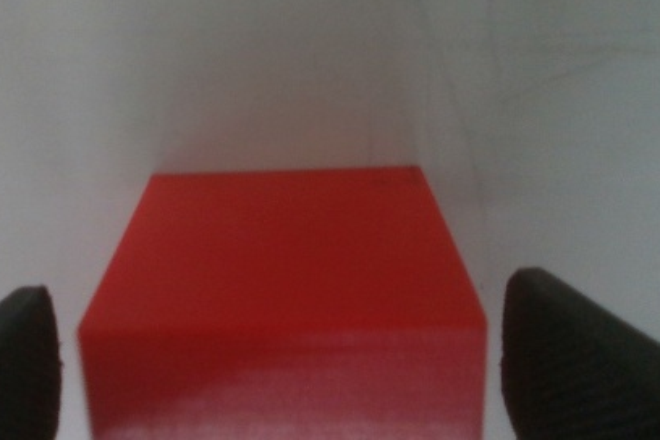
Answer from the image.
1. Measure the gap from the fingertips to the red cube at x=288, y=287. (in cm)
1.6 centimeters
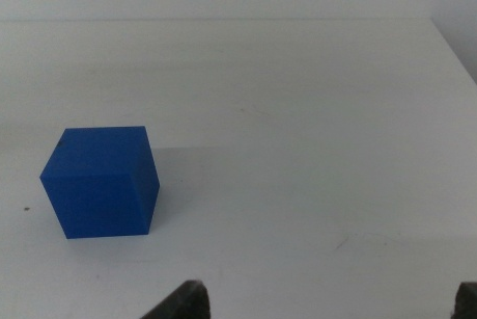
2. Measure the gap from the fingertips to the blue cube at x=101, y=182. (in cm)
20.4 centimeters
